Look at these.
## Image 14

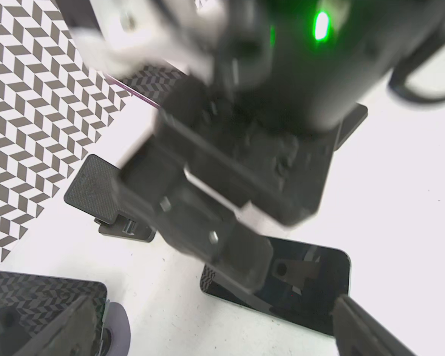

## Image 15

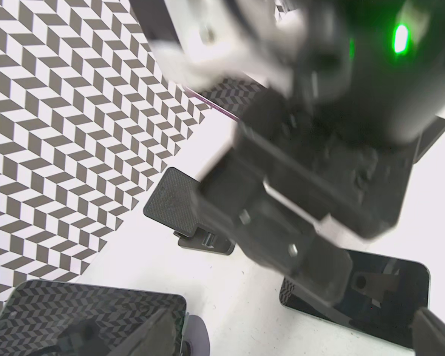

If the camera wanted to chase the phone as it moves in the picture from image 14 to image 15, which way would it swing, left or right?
Right.
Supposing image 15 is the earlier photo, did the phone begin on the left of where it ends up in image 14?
No.
